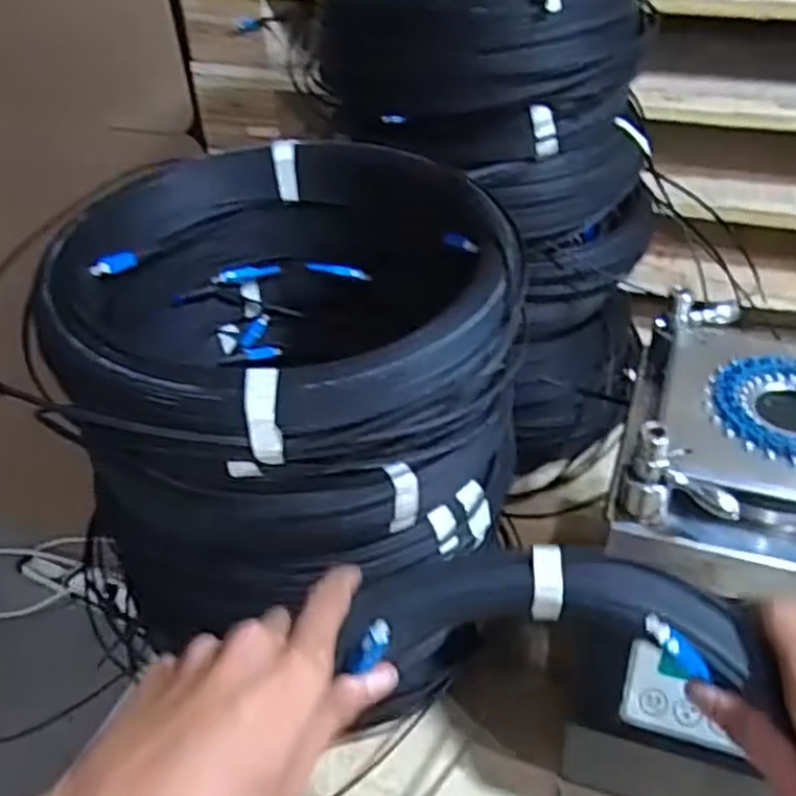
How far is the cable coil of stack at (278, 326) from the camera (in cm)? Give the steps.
Edge pixels: (34, 298), (523, 298)
Actual size ≈ 32.9 cm
Apparent size = 523 − 34 = 489 px
Focal length ≈ 780 px
Depth = focal length × actual size / apparent size = 780 × 32.9 / 489 = 52.5 cm
